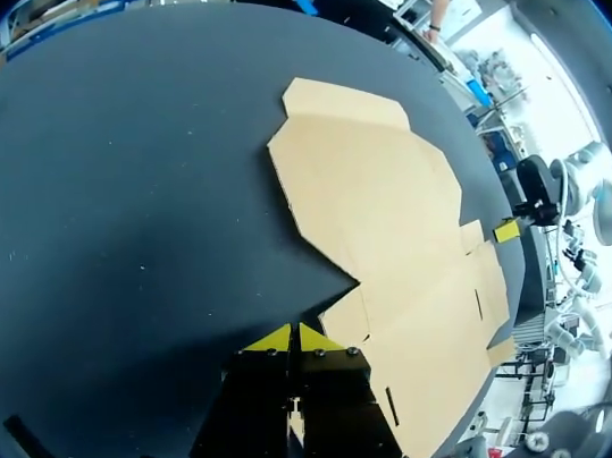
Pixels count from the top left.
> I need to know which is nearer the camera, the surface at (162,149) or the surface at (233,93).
The surface at (162,149)
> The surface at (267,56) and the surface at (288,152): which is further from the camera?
The surface at (267,56)
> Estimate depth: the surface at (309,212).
Roughly 14.9 centimetres
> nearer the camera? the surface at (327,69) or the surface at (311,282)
The surface at (311,282)
